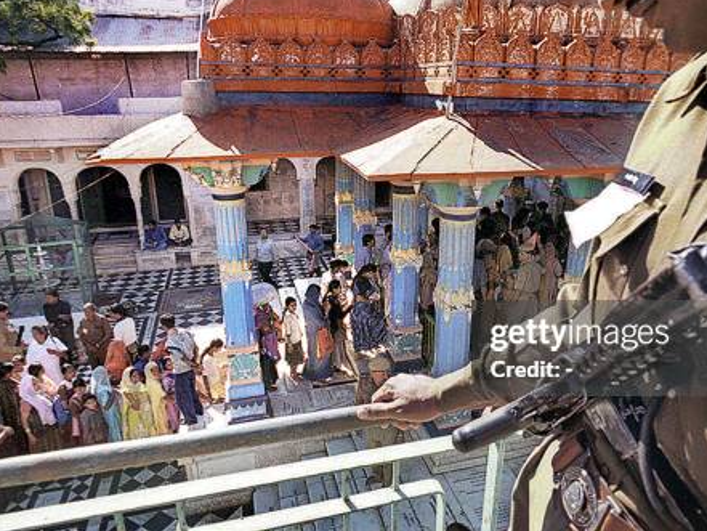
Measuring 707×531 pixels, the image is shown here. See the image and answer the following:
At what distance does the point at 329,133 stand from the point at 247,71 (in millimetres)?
1366

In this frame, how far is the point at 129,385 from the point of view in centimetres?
644

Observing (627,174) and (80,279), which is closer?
(627,174)

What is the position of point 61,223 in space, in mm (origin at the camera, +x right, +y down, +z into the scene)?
(-6213, -913, 11223)

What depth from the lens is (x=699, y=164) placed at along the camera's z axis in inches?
40.5

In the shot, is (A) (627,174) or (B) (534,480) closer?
(A) (627,174)

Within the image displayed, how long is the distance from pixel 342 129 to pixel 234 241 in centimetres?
194

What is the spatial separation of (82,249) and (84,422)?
5.96m

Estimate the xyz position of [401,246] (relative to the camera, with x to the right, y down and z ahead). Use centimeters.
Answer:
(71, -29, 737)

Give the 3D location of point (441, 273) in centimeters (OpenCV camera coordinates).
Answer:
(106, 9, 603)

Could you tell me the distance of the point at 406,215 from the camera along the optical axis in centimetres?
721

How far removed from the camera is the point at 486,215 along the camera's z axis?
9282 millimetres

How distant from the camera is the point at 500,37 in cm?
543

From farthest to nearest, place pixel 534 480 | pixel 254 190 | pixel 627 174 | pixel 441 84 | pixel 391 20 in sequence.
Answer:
pixel 254 190 → pixel 391 20 → pixel 441 84 → pixel 534 480 → pixel 627 174

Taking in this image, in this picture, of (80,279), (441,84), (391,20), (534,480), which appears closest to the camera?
(534,480)

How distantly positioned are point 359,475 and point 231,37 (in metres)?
5.70

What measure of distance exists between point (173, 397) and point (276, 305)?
11.0 feet

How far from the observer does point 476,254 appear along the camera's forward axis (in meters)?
8.33

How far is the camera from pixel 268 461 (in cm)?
658

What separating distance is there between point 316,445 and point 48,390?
342 centimetres

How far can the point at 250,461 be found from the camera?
21.5 ft

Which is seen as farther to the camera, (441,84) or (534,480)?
(441,84)

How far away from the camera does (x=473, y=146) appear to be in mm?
5012
